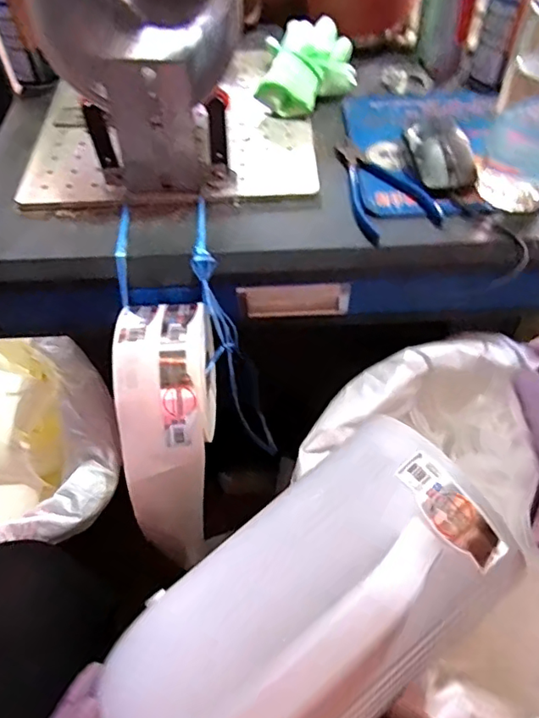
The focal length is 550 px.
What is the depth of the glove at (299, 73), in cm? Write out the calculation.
Edges: (257, 85), (356, 85)
Actual size: about 11.3 cm
Apparent size = 356 - 257 = 99 px
Distance = focal length * actual size / apparent size = 550 * 11.3 / 99 = 62.8 cm
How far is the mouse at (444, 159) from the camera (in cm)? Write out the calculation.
Edges: (429, 118), (453, 192)
Actual size: about 7.8 cm
Apparent size = sqrt((453 - 429)^2 + (192 - 118)^2) = 78 px
Distance = focal length * actual size / apparent size = 550 * 7.8 / 78 = 55.0 cm
